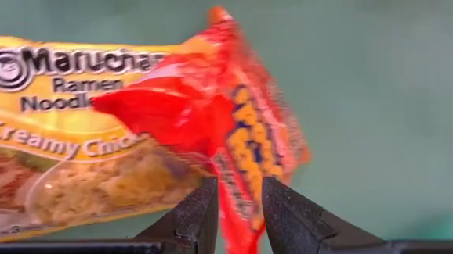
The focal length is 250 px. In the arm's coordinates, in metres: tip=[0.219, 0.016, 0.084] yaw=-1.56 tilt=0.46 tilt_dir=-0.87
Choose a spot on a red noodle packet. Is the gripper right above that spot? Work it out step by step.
Red noodle packet: at (231, 134)
Where the gripper would land: (218, 175)
Gap right in the image ≈ 0.010 m
Gap up in the image ≈ 0.022 m
Image right, in the arm's axes = (cos(yaw), sin(yaw)) = (cos(-1.56), sin(-1.56)) = (0.011, -1.000)
Image up, in the arm's axes = (-sin(yaw), cos(yaw)) = (1.000, 0.011)
Move = gap right · image right + gap up · image up = 0.010 · (0.011, -1.000) + 0.022 · (1.000, 0.011) = (0.022, -0.010) m
Target = tip + move = (0.219, 0.016) + (0.022, -0.010) = (0.241, 0.006) m
Distance to move = √(0.022² + (-0.010)²) = 0.024 m
Lined up (within 0.02 m)? 0.024 ≥ 0.02, so no
